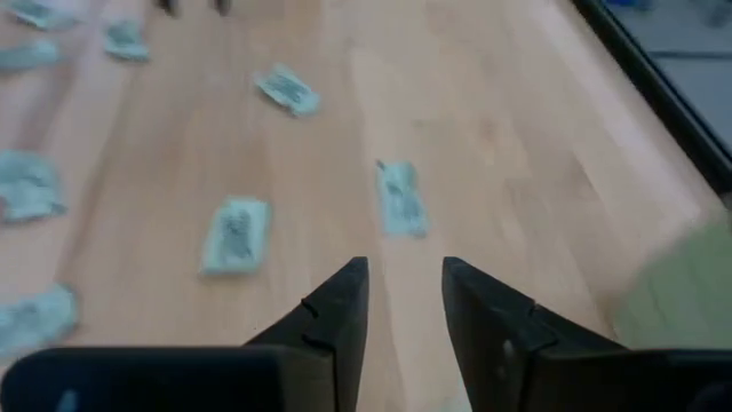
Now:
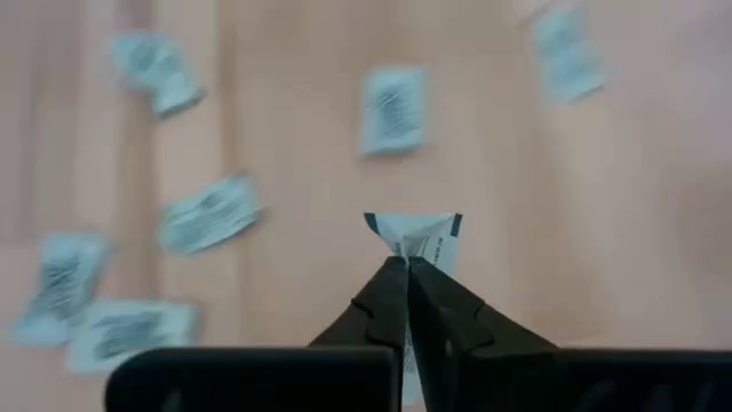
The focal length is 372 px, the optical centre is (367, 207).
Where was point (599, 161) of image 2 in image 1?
[427, 292]
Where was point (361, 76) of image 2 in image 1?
[221, 201]
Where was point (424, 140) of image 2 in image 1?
[265, 262]
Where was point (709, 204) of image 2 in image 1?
hidden
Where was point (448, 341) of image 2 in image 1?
on the gripper
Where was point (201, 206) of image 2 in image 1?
[19, 313]
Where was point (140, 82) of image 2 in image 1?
[8, 192]
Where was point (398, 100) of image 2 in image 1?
[248, 224]
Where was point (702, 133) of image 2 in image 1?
[522, 270]
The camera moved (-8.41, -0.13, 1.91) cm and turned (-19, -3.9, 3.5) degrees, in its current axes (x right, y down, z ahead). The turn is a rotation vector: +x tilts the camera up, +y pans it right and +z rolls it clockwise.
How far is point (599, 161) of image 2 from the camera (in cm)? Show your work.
Same point in image 1: (427, 292)
Lens distortion: small
With the camera's turn undone = (427, 292) rotated by (19, 3.9, -3.5) degrees = (453, 163)
Disparity in x = 453 - 599 = -146 px
Pixels from centre = 453 - 367 = 86 px
Depth = (focal length * move right - pixels from centre * move ahead) / disparity = (372 * (-8.41) - 86 * 1.91) / (-146) = (-3128.52 - 164.26) / (-146) = -3292.78 / (-146) = 22.6 cm
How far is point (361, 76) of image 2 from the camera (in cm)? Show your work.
Same point in image 1: (221, 201)
Lens distortion: small
With the camera's turn undone = (221, 201) rotated by (19, 3.9, -3.5) degrees = (238, 83)
Disparity in x = 238 - 361 = -123 px
Pixels from centre = 238 - 367 = -129 px
Depth = (focal length * move right - pixels from centre * move ahead) / disparity = (372 * (-8.41) - (-129) * 1.91) / (-123) = (-3128.52 - (-246.39)) / (-123) = -2882.13 / (-123) = 23.4 cm
